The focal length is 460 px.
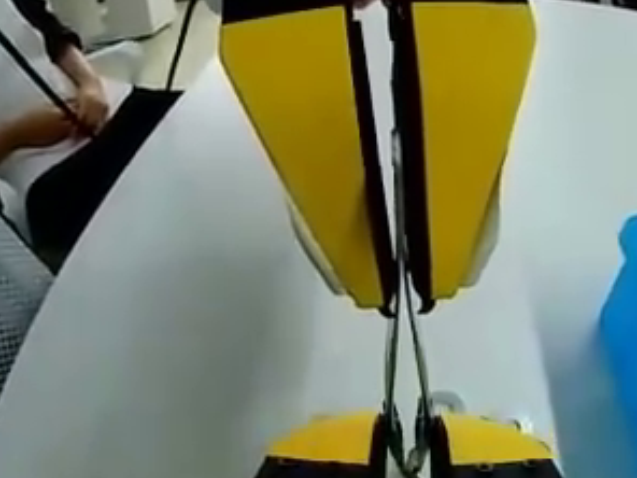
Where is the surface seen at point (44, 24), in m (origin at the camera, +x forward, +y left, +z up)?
(0.734, 0.589, 0.410)

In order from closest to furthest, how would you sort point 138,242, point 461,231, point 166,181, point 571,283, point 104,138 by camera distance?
point 461,231
point 571,283
point 138,242
point 166,181
point 104,138

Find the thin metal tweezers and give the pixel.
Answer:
[405, 321]

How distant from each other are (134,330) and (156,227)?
0.224 feet

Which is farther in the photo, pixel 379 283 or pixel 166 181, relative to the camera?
pixel 166 181

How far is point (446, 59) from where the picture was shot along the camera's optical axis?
0.205 ft

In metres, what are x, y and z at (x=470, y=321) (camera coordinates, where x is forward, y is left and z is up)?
(0.177, -0.061, -0.035)

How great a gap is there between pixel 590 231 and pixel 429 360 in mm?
116

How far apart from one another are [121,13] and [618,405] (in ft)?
11.73

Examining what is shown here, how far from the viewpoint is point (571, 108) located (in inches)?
11.66

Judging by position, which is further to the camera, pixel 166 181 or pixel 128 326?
pixel 166 181

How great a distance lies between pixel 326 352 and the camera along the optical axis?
0.17 metres

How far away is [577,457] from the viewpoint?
0.415 ft

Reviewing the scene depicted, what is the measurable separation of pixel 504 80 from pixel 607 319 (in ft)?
0.45

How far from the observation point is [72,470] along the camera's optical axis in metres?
0.14

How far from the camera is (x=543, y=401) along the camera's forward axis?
145 mm

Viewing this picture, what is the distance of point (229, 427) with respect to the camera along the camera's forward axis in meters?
0.16

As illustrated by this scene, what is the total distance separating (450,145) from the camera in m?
0.06
